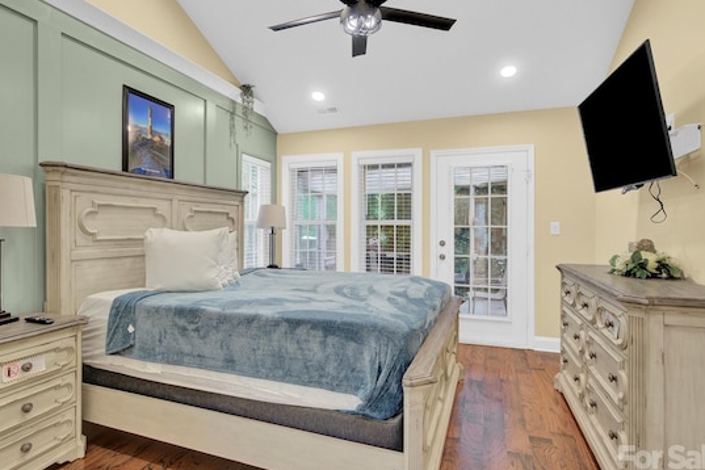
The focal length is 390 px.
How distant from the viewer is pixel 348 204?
15.7 feet

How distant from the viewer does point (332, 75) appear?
402 centimetres

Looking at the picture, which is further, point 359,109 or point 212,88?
point 359,109

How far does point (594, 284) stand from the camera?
6.93 feet

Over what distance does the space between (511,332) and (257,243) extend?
3045 millimetres

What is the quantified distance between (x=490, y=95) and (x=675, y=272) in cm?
253

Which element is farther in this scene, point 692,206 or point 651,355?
point 692,206

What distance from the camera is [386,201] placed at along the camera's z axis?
474cm

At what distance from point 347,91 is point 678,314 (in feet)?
11.5

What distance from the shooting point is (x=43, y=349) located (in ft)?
5.88

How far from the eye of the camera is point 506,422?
2539 millimetres

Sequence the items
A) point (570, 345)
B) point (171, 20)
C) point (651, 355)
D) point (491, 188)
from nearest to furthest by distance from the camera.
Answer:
1. point (651, 355)
2. point (570, 345)
3. point (171, 20)
4. point (491, 188)

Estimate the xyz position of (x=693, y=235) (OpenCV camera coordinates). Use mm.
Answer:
(1837, 5, 2191)

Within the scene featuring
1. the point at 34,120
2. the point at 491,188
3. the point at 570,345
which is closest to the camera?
the point at 34,120

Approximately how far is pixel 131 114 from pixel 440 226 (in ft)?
10.6

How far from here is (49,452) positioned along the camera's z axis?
6.01 ft

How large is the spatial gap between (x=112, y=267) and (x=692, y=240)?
3.46 m

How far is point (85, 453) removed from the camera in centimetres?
205

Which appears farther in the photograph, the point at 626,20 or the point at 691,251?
the point at 626,20

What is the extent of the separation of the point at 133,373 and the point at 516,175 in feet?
12.9

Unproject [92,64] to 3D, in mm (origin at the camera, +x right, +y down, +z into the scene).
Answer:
(-1741, -1135, 2526)

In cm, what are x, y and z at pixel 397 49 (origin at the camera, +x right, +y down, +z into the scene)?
(41, -174, 369)

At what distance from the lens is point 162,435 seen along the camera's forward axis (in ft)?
6.38
